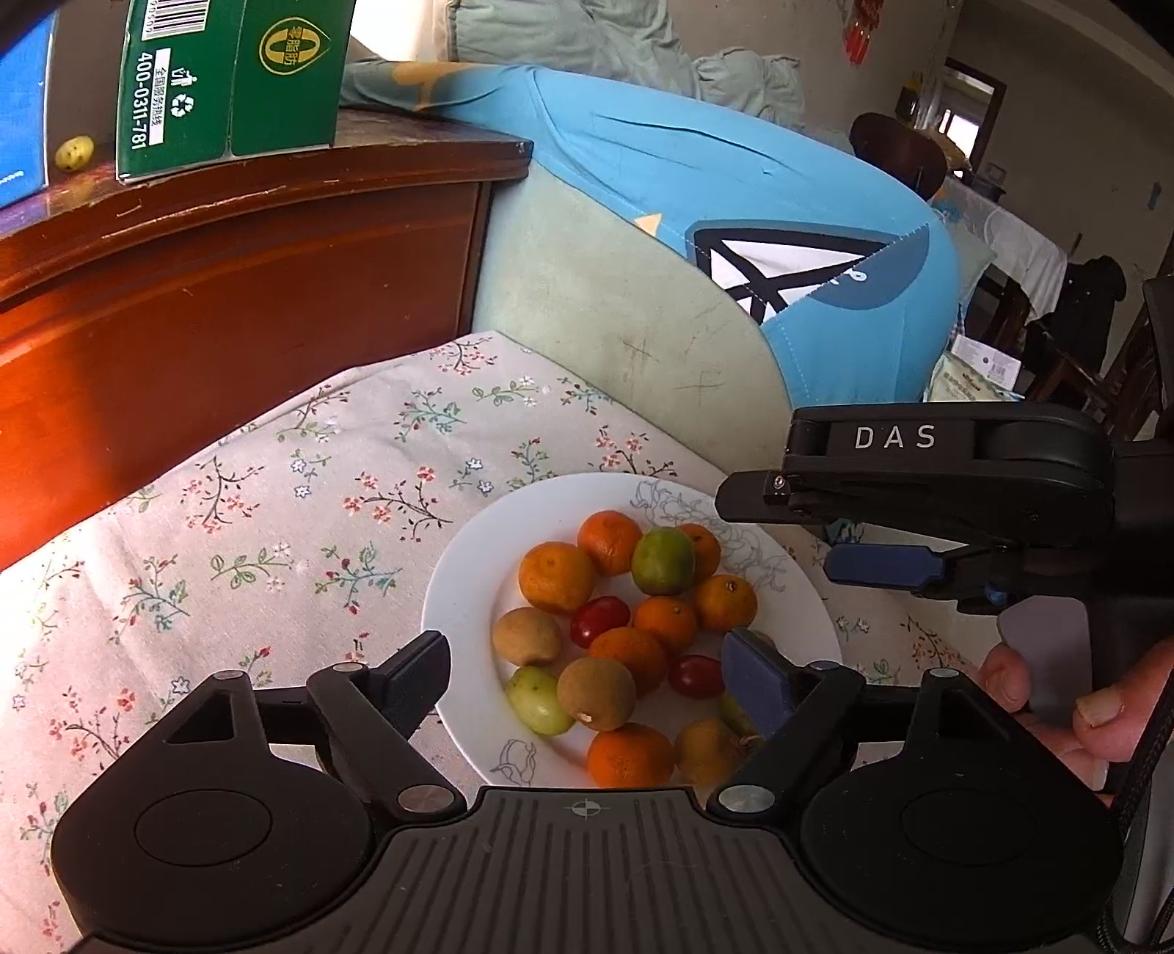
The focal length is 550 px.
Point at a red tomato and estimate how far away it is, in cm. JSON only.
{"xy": [605, 614], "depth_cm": 23.7}
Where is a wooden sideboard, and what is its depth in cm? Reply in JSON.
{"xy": [169, 310], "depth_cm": 21.0}
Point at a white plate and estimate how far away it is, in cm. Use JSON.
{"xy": [475, 581], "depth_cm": 24.6}
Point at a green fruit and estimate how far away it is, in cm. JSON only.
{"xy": [532, 693], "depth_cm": 20.1}
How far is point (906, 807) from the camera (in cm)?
5.3
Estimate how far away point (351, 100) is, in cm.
40.6
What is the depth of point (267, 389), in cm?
29.9
